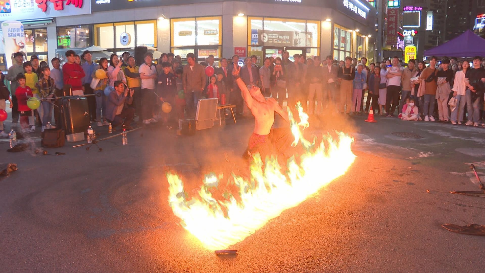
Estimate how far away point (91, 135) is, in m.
8.97
